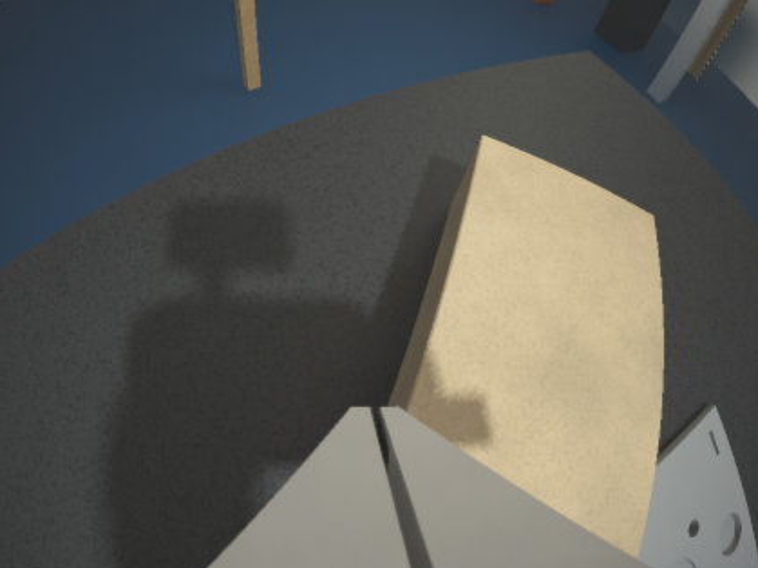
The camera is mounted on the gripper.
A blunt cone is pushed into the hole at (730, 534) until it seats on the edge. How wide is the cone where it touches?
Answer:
~3.1 cm.
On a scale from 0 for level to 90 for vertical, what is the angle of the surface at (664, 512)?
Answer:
~0 deg.
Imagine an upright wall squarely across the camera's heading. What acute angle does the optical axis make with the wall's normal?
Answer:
~61 deg.
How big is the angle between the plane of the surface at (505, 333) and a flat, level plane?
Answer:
~0 deg.
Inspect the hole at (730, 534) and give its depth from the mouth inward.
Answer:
~0.6 cm.
